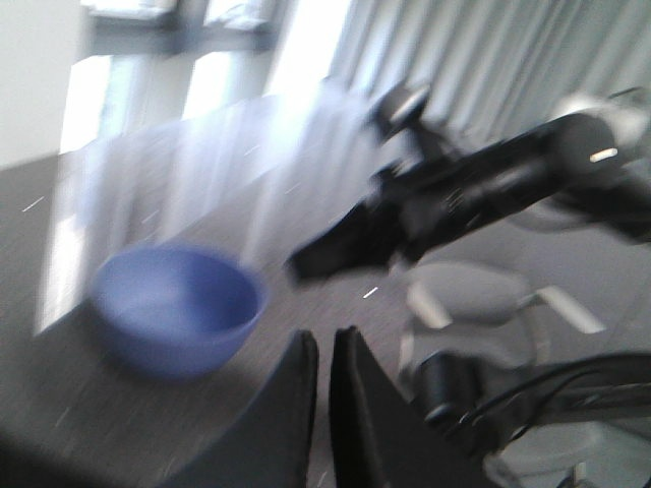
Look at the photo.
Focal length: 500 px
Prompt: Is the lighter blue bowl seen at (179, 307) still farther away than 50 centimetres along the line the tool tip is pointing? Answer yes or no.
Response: No

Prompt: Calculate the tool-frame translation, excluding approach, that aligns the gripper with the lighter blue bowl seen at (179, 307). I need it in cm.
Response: Left: 14.0 centimetres; down: 18.1 centimetres

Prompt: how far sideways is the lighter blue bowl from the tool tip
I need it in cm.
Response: Left: 14.0 centimetres

